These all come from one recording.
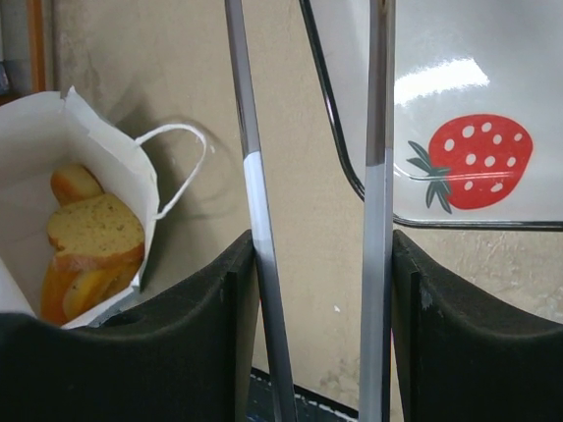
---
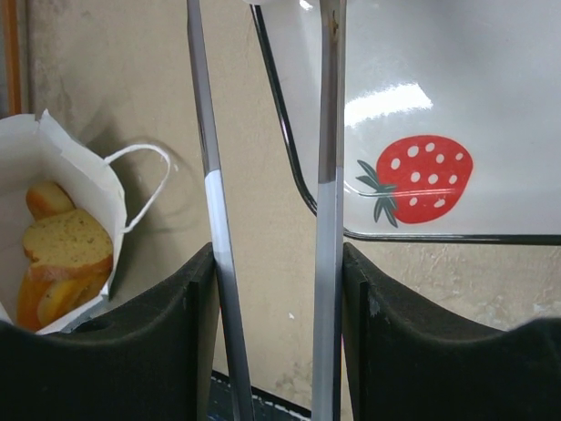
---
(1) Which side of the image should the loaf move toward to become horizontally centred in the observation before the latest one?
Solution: Right
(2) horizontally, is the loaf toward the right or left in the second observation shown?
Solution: Left
